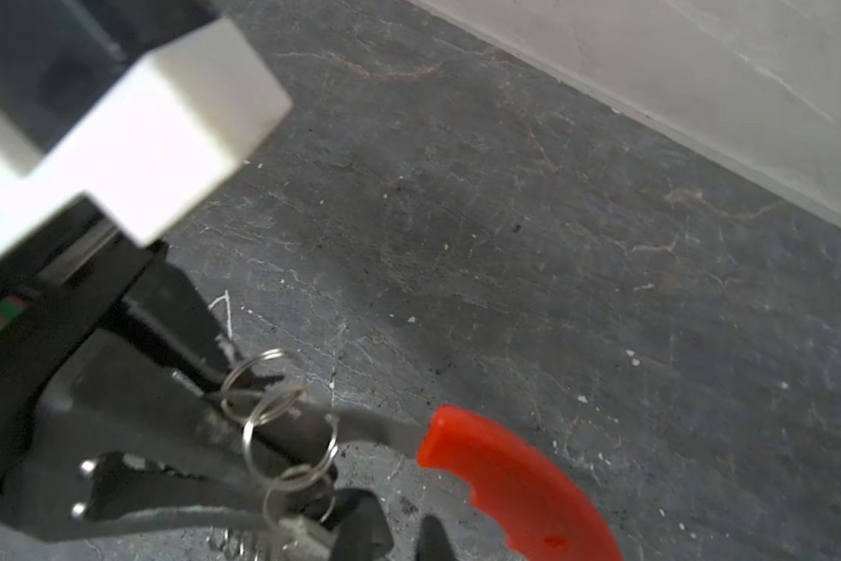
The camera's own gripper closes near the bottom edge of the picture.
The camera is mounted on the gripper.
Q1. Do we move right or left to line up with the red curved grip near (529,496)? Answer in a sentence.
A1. To reach the red curved grip near (529,496), the hand has to go right.

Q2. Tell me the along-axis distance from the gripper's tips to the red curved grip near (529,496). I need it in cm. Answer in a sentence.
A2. The red curved grip near (529,496) lies ahead of the gripper tips, along the gripper axis, by 3.2 cm.

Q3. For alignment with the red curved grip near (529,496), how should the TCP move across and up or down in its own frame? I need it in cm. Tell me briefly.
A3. You'd move 3.4 cm right and 2.9 cm down.

